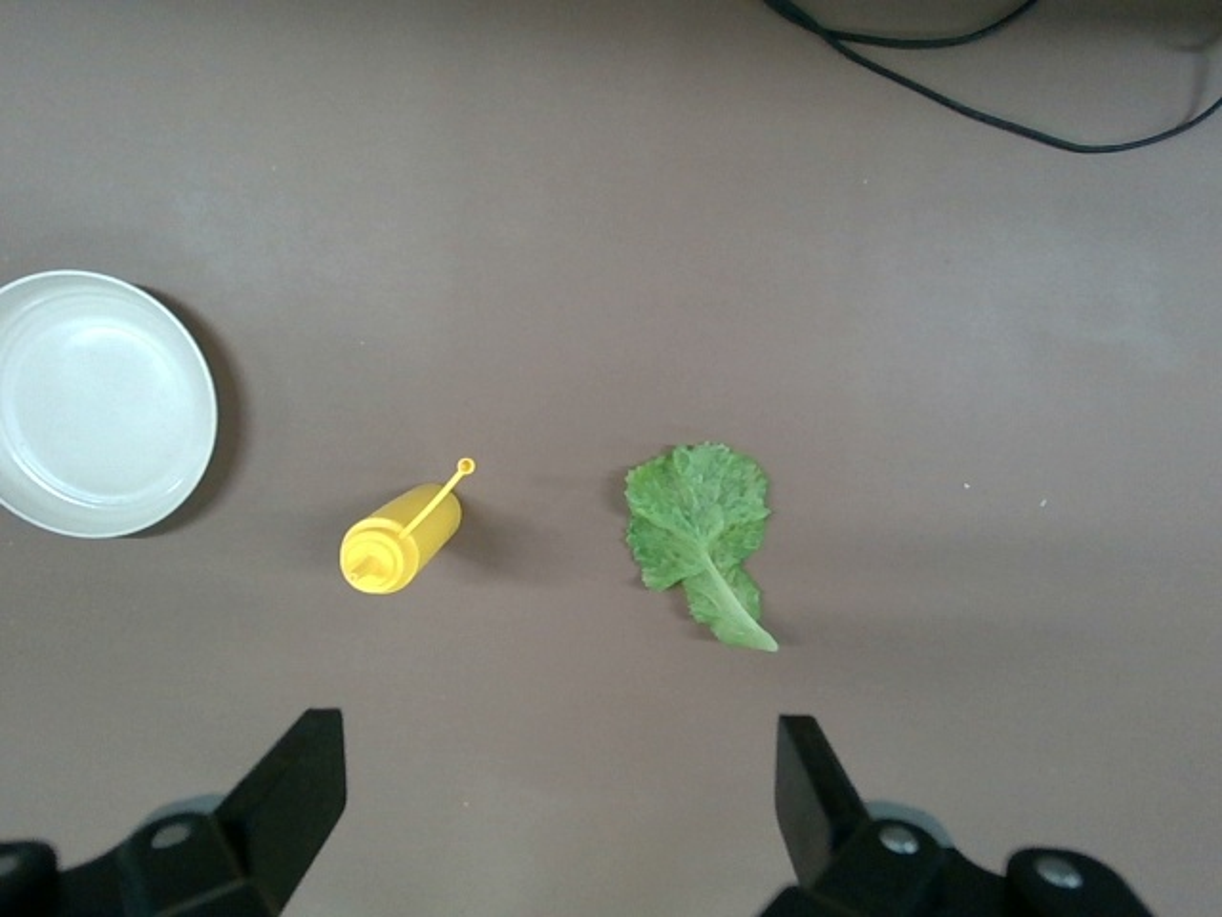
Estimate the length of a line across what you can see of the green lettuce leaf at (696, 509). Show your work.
Physical size ≈ 13.8 cm
Edge pixels: (693, 446), (703, 624)
Size in pixels = √((703 − 693)² + (624 − 446)²) = 178 px
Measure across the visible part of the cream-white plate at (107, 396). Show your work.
Physical size ≈ 19.5 cm
Edge pixels: (108, 277), (108, 535)
Size in pixels = 535 − 277 = 258 px
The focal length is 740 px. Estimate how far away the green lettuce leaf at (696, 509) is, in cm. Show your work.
Depth = focal length × physical size / size in pixels = 740 × 13.8 / 178 = 57.4 cm
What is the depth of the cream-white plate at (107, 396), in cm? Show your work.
Depth = focal length × physical size / size in pixels = 740 × 19.5 / 258 = 55.9 cm
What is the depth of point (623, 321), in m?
0.565
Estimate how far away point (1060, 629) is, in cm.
60.4
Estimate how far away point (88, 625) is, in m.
0.595
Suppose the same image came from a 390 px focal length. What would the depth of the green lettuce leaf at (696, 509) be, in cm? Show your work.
Depth = focal length × physical size / size in pixels = 390 × 13.8 / 178 = 30.2 cm
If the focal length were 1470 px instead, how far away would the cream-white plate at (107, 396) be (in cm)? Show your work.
Depth = focal length × physical size / size in pixels = 1470 × 19.5 / 258 = 111.1 cm
